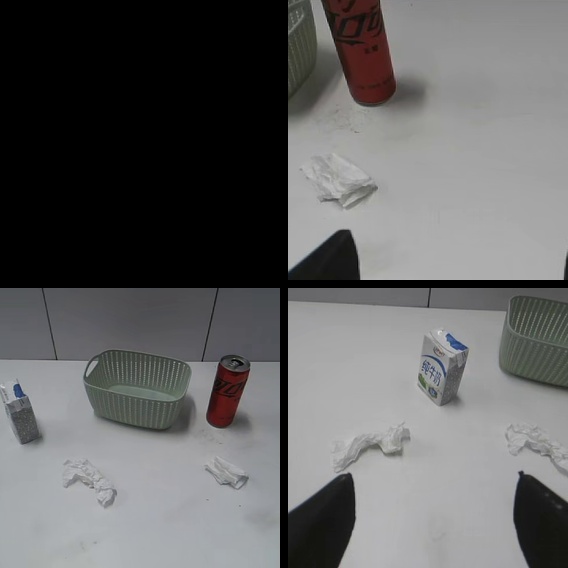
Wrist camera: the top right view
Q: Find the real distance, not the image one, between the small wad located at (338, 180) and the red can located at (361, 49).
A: 13.3 cm
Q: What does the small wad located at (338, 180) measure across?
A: Best guess: 4.4 cm.
